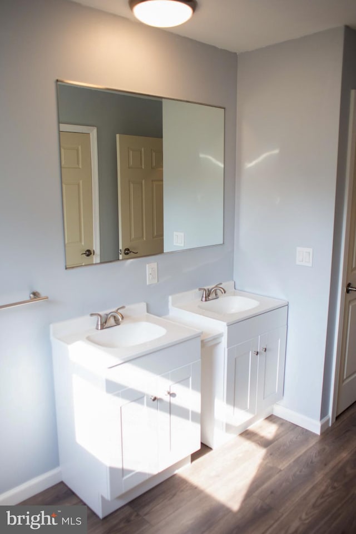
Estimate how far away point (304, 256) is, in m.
2.600
